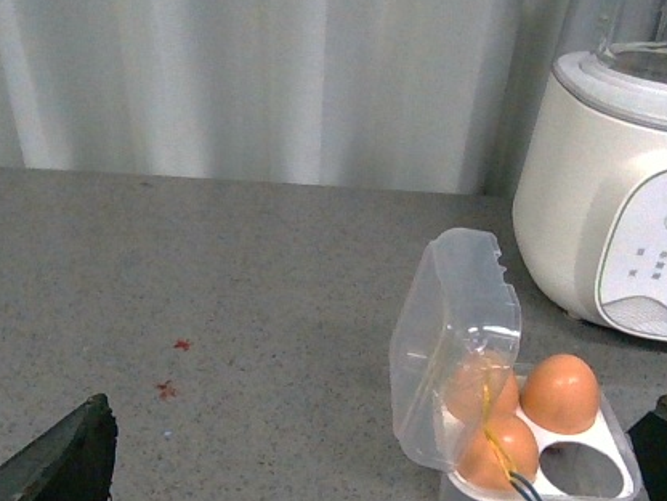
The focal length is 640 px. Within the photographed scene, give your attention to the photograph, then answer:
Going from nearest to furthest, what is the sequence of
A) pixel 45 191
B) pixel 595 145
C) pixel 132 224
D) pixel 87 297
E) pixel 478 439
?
pixel 478 439 → pixel 595 145 → pixel 87 297 → pixel 132 224 → pixel 45 191

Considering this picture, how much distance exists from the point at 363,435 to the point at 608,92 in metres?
0.283

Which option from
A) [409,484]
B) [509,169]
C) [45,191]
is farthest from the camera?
[509,169]

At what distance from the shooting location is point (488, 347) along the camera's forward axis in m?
0.265

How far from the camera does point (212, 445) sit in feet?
1.200

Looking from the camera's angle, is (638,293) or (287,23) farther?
(287,23)

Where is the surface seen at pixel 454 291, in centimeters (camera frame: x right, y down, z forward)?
(5.3, 1.8, 28.3)

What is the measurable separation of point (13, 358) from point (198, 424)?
0.142 metres

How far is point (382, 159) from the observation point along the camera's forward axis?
0.698 metres

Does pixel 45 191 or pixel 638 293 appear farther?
pixel 45 191

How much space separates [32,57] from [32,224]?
17.7cm

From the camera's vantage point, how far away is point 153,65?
646 millimetres

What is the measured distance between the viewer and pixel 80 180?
0.683 metres

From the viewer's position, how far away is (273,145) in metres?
0.687

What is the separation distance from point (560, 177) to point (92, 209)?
1.416 ft

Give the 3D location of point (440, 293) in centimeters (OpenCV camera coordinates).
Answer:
(4.8, 1.9, 28.9)

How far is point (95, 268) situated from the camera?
527 mm

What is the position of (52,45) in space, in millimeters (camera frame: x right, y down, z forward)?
(-280, -203, 637)

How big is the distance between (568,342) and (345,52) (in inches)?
13.84

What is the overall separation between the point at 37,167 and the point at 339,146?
13.04 inches

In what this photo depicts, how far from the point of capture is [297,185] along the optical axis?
0.714 metres

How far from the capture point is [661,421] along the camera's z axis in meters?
0.094

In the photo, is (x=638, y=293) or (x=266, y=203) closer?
(x=638, y=293)
